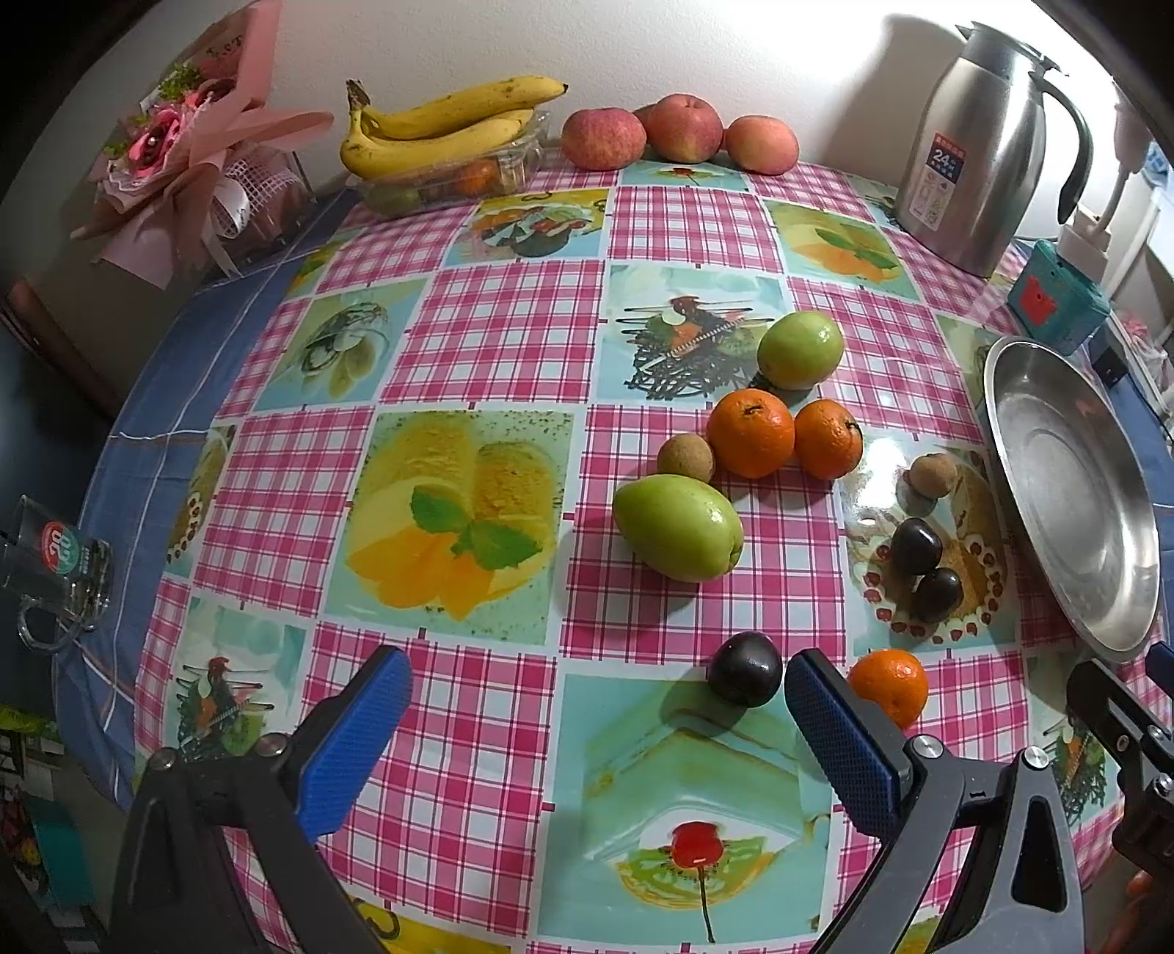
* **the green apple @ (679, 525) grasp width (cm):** 4
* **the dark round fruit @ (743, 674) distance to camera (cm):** 15
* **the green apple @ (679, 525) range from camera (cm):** 16
